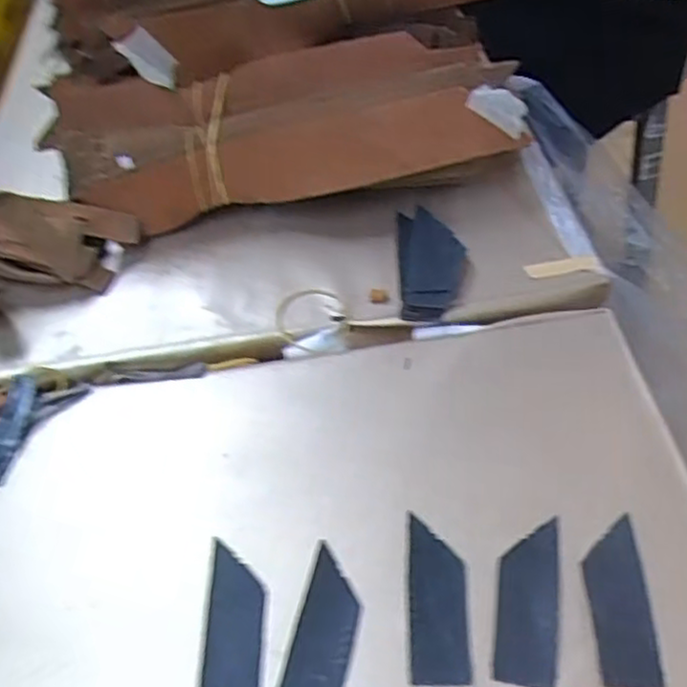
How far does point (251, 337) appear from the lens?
0.373 m

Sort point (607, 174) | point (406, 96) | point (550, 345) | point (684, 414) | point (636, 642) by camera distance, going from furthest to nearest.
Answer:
point (607, 174) > point (684, 414) > point (406, 96) > point (550, 345) > point (636, 642)

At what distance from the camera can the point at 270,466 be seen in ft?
1.055

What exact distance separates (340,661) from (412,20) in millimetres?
383

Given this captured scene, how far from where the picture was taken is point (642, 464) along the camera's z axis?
0.307m

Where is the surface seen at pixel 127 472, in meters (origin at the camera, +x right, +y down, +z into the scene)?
(-0.097, 0.058, 0.326)

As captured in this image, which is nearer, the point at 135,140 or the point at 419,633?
the point at 419,633

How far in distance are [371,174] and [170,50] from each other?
136 mm

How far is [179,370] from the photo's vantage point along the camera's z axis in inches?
14.25

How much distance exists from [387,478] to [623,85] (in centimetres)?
71.0

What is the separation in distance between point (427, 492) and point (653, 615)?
96 mm

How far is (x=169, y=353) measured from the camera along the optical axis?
1.215 ft

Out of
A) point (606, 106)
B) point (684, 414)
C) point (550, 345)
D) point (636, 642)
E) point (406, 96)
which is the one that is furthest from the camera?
point (606, 106)

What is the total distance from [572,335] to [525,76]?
24.0 centimetres

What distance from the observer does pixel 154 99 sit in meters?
0.410

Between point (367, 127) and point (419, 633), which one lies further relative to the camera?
point (367, 127)

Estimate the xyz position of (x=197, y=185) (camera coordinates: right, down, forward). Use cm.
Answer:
(-8.2, -8.9, 40.9)

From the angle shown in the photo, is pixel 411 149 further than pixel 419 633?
Yes

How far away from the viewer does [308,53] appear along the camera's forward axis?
41.2 centimetres

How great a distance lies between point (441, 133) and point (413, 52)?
2.35 inches

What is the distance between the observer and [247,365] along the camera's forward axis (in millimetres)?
362

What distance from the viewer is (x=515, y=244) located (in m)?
0.399

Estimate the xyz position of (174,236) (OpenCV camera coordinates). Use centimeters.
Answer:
(-9.7, -6.1, 41.7)
